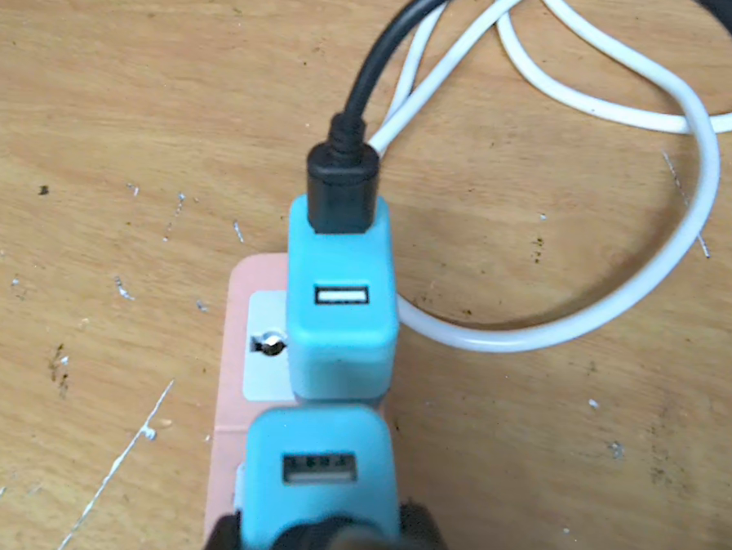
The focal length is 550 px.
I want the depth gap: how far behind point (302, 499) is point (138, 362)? The front-to-back separation from point (302, 499) back to point (138, 362) is 11.2 cm.
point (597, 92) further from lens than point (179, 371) Yes.
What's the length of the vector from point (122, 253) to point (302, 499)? Taking depth into account, point (122, 253) and point (302, 499) are 16.7 cm apart.
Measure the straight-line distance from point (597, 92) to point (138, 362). The 3D distance between point (597, 92) and point (138, 362) comes to 23.2 cm.
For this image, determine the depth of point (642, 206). Measured from the camera, point (642, 206) is 23.7 cm away.
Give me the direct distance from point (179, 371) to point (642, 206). The Euclidean distance from point (179, 371) to point (642, 206) measures 19.3 cm.
